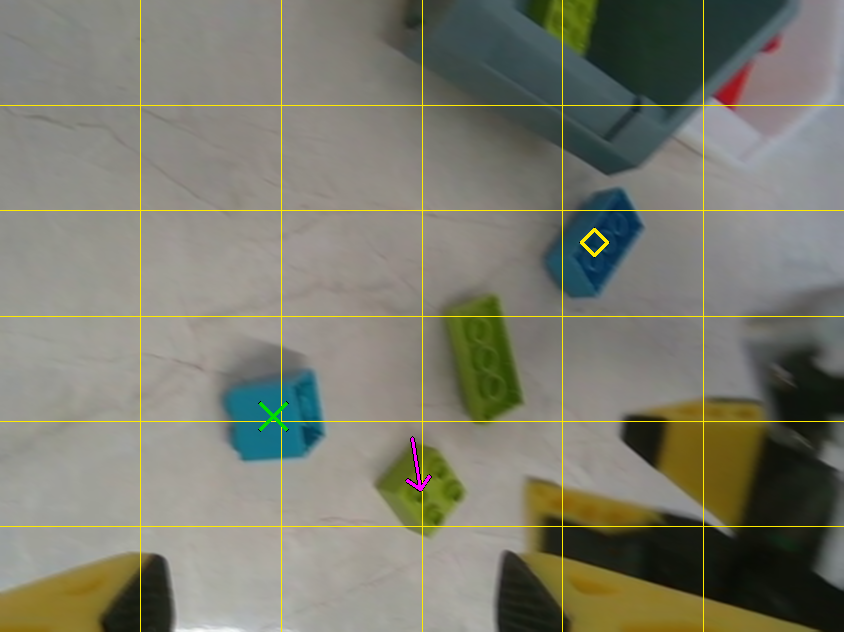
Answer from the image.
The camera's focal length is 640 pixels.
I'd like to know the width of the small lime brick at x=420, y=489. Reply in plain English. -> Close to 37 mm.
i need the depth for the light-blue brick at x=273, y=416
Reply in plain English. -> About 262 mm from the camera.
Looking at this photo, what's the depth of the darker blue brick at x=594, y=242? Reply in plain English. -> I'd say 370 mm.
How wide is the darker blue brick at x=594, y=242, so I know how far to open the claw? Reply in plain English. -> Close to 39 mm.
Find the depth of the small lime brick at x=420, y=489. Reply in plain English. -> 308 mm from the camera.
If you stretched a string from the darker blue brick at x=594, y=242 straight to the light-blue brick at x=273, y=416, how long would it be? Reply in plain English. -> roughly 225 mm
